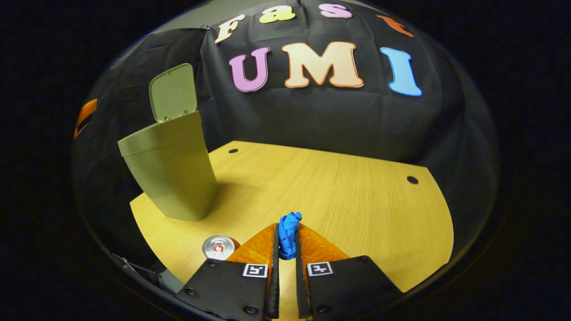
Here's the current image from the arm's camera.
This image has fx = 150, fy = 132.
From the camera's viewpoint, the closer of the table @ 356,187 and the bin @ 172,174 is the bin.
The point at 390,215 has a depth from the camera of 26 centimeters.
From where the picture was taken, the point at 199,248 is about 23 centimeters away.
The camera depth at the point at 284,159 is 56 centimeters.
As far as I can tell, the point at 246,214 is 32 centimeters from the camera.
